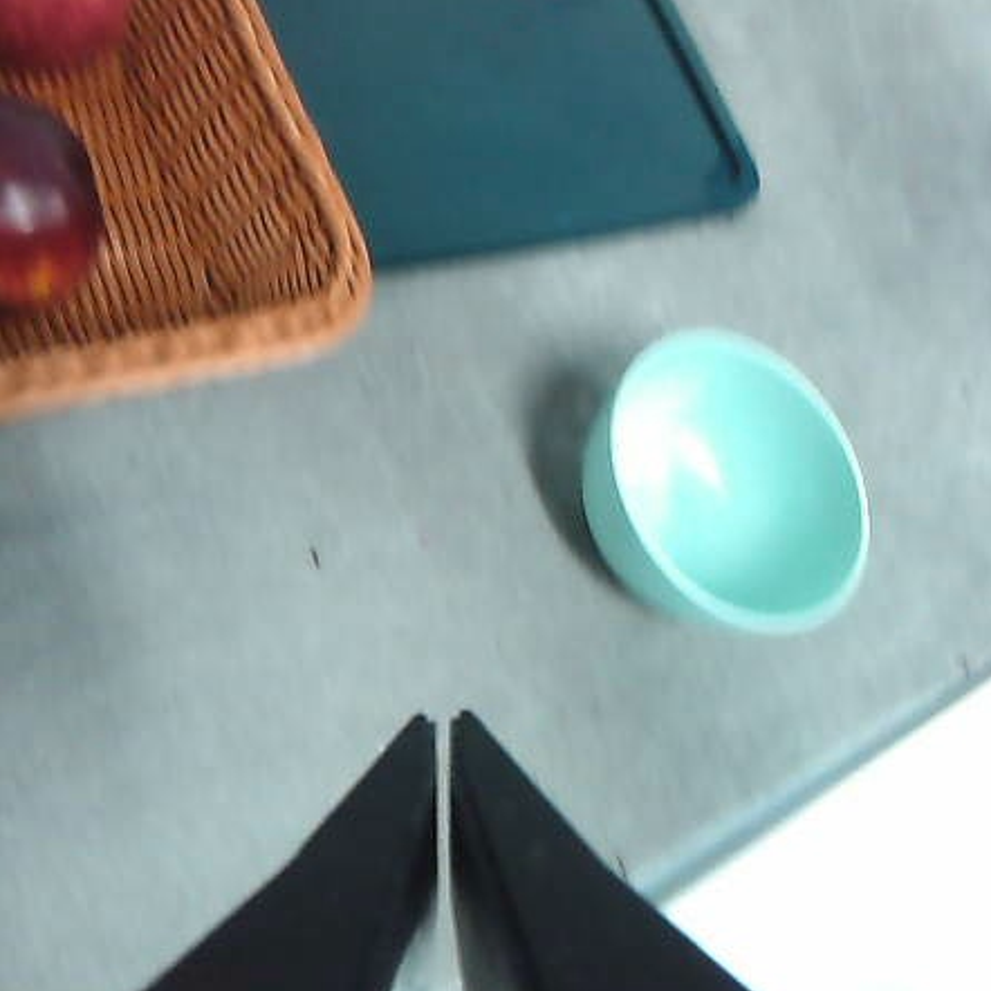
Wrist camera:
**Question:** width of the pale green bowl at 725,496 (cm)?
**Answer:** approx. 12.0 centimetres

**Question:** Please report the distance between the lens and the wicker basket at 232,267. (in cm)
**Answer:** approx. 36.3 centimetres

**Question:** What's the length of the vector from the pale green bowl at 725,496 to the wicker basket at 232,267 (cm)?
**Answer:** approx. 23.7 centimetres

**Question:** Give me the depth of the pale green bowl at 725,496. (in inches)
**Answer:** approx. 18.0 inches

